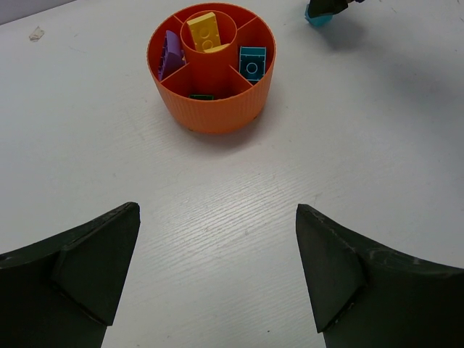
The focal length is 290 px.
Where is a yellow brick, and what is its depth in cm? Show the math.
Pixel: (204, 27)
Edge pixels: (192, 36), (217, 28)
Span in the image = sqrt((217 - 192)^2 + (36 - 28)^2) = 26 px
True span: about 3.0 cm
Distance = focal length * true span / span in the image = 290 * 3.0 / 26 = 33.5 cm
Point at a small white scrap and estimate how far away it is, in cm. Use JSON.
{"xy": [38, 32], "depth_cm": 47.8}
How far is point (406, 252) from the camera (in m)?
0.33
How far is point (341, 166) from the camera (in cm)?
37.2
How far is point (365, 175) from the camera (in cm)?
36.6
